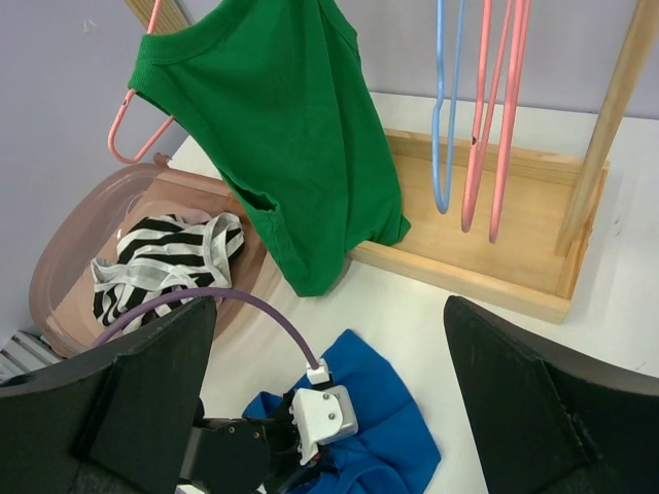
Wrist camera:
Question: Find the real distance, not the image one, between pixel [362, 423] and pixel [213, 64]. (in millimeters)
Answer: Measured in 3D, the distance from pixel [362, 423] to pixel [213, 64] is 450 millimeters.

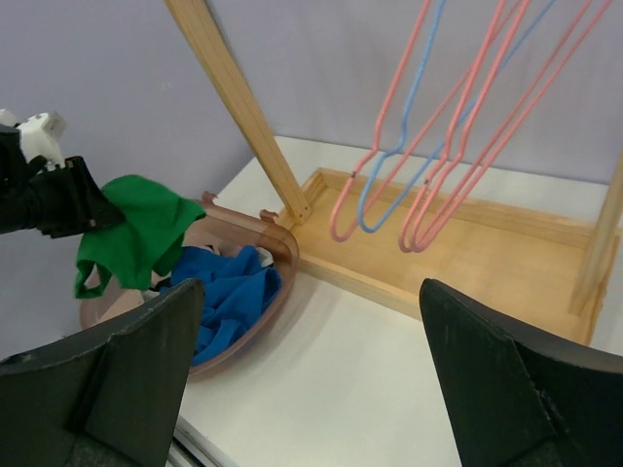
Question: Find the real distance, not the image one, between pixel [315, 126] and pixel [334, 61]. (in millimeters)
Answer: Measured in 3D, the distance from pixel [315, 126] to pixel [334, 61] is 217 millimeters.

